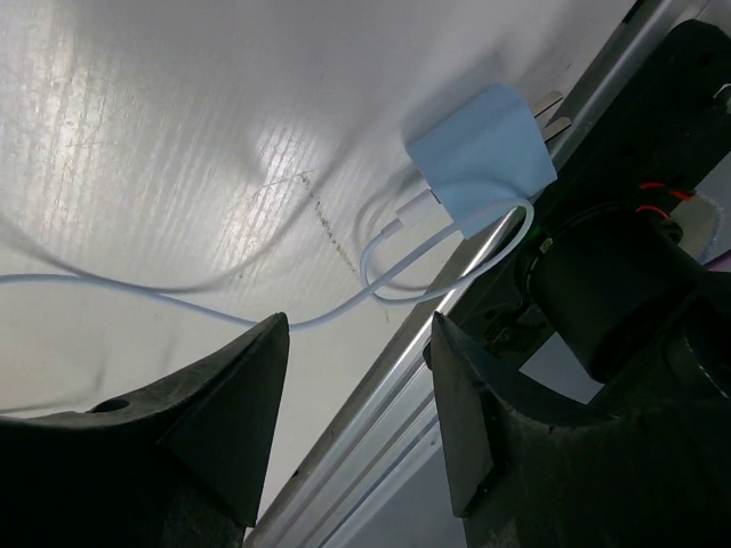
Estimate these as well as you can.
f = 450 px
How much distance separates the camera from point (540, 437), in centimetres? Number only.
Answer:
5.4
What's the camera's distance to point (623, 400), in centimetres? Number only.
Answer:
14.2
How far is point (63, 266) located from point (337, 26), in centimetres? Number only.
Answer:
13.6
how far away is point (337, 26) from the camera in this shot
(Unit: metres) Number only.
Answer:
0.142
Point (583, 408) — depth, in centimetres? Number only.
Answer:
8.0
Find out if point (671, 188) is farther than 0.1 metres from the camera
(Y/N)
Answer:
Y
